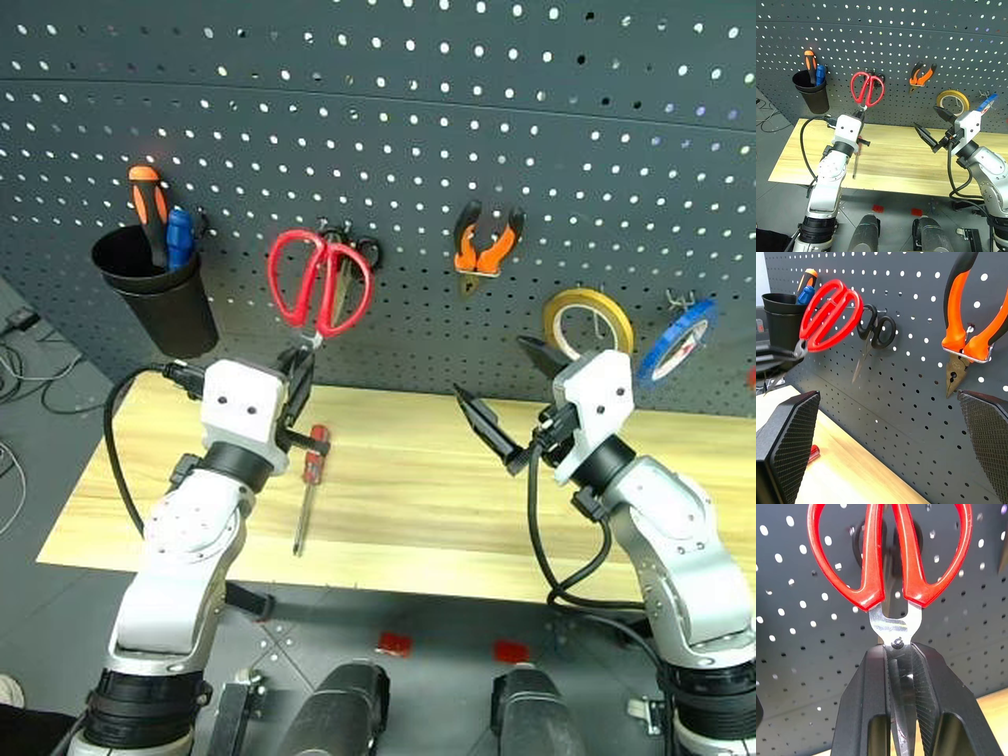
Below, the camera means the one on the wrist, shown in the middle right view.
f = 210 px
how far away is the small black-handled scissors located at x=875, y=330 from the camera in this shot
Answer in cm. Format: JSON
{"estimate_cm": 28.4}

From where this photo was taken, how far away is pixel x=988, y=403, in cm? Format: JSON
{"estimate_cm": 8.4}

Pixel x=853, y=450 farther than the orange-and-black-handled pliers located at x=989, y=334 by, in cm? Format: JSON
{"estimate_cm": 23.7}

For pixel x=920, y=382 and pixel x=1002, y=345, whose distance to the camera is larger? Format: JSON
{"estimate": "pixel x=920, y=382"}

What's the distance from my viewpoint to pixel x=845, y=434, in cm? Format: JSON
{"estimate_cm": 46.3}

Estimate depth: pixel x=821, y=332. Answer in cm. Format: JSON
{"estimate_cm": 22.0}

